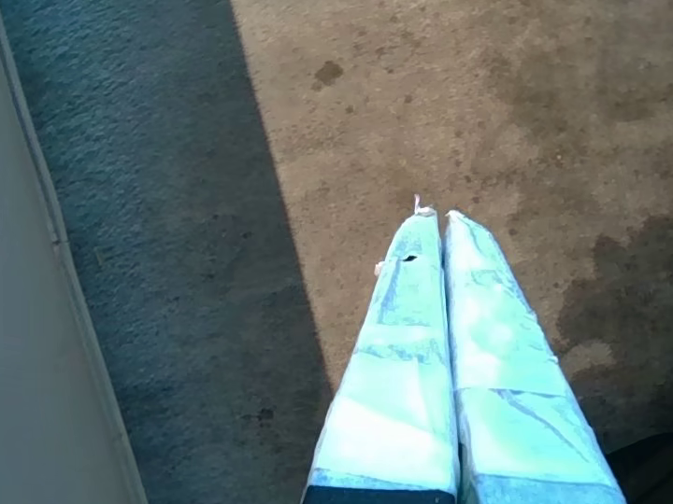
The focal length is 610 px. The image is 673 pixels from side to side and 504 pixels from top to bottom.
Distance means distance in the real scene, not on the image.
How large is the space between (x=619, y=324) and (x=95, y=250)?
1.662 feet

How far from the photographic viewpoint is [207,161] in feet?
1.903

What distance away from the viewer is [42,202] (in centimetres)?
42.4

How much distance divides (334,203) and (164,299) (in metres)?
0.190

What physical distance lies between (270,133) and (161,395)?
28.0cm

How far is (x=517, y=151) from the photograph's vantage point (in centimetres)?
54.7

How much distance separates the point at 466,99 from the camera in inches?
21.50

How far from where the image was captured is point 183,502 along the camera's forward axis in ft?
2.050

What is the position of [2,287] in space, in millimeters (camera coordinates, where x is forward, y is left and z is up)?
(354, 187, -21)

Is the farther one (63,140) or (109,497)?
(63,140)

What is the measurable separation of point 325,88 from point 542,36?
0.657 feet

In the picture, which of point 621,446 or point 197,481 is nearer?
point 621,446

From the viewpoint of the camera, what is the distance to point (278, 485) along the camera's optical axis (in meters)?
0.612

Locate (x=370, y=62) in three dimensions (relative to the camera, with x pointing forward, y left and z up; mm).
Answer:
(552, -32, 172)

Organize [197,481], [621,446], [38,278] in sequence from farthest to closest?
[197,481] > [621,446] > [38,278]

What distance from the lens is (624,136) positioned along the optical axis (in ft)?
1.750

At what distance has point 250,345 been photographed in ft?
1.960

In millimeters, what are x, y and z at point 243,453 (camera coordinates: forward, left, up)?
(612, 92, -203)

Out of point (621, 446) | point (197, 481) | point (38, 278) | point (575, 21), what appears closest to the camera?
point (38, 278)

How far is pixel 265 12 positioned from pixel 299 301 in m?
0.267

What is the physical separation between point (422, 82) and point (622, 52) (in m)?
0.181

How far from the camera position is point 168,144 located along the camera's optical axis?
58.2 cm

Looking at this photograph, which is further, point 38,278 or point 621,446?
point 621,446
